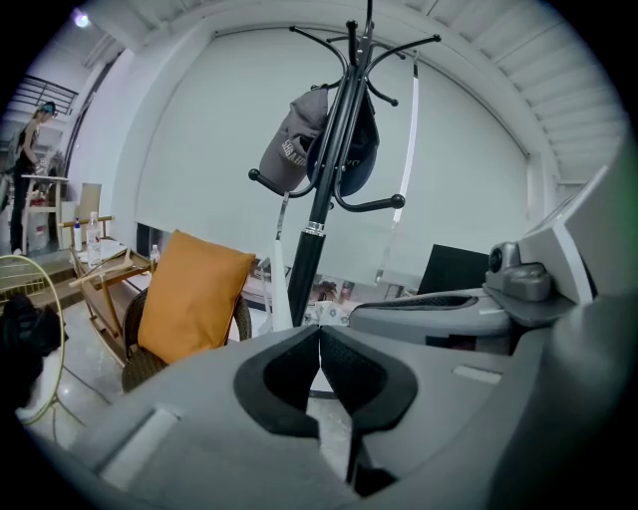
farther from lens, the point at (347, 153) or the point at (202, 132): The point at (202, 132).
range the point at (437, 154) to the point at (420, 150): 137 millimeters.
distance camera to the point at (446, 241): 785 millimeters.
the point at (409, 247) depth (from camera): 778 millimeters.
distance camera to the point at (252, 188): 707 millimeters.
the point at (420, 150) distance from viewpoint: 681 millimeters.
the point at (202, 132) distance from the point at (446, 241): 1662 millimeters.
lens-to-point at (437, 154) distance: 686 millimeters.
